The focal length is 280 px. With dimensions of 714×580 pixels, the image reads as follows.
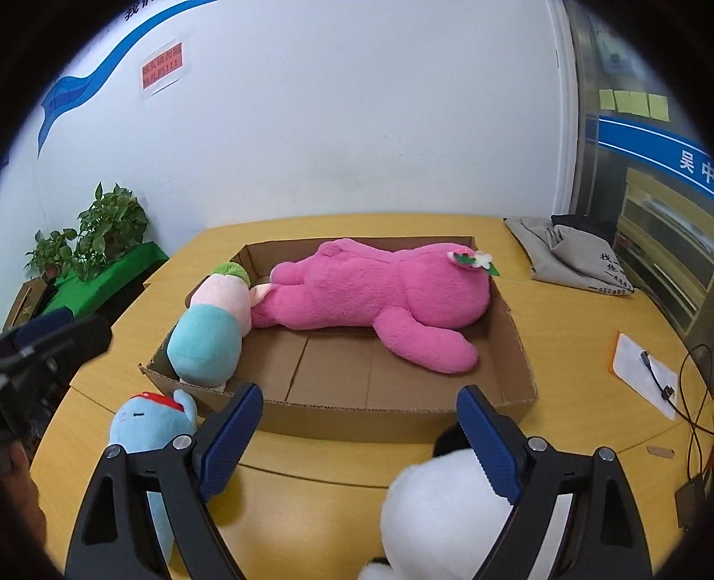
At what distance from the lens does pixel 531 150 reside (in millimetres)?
643

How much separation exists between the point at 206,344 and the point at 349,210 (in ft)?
2.308

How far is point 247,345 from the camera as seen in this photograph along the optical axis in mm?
401

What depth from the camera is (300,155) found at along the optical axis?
0.757 m

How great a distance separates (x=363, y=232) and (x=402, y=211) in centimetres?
20.3

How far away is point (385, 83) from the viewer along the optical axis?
592 mm

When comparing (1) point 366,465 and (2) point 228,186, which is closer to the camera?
(1) point 366,465

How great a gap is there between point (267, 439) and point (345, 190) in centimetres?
76.2

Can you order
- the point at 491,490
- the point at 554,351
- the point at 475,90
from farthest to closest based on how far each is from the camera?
the point at 475,90, the point at 554,351, the point at 491,490

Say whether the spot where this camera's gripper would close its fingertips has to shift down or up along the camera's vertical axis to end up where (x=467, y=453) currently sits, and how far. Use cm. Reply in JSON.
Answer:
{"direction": "down", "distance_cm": 7.1}

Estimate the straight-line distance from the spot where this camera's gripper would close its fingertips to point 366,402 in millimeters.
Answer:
200

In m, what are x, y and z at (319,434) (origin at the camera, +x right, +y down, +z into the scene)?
(-0.043, 0.134, 0.272)

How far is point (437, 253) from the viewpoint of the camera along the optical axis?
0.347m

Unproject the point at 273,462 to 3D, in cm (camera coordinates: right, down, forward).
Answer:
(-9.5, 17.0, 26.0)

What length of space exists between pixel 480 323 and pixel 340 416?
275 millimetres

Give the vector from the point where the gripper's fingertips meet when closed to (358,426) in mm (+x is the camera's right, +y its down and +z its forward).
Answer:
(-2, 76, 119)

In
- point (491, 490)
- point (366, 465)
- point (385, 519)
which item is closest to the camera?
point (491, 490)

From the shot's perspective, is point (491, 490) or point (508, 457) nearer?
point (508, 457)

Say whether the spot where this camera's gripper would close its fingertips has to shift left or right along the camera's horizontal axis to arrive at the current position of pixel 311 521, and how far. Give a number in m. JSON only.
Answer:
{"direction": "left", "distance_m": 0.048}

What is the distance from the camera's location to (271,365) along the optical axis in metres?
0.367

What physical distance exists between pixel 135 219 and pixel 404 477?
4.195 ft

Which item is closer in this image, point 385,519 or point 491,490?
point 491,490

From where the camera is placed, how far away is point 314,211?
87.7 cm

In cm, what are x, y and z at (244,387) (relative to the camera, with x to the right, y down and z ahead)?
(-4.8, 3.3, 10.5)

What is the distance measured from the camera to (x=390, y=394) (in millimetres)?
321

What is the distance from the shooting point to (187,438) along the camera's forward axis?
0.070m

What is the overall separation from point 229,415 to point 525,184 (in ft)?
3.216
